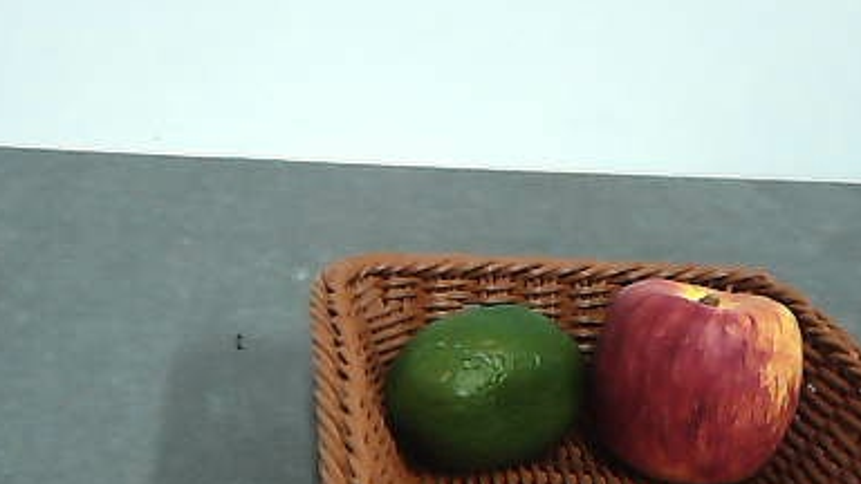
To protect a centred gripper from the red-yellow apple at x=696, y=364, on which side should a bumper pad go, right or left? right
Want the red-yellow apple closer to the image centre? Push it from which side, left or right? right
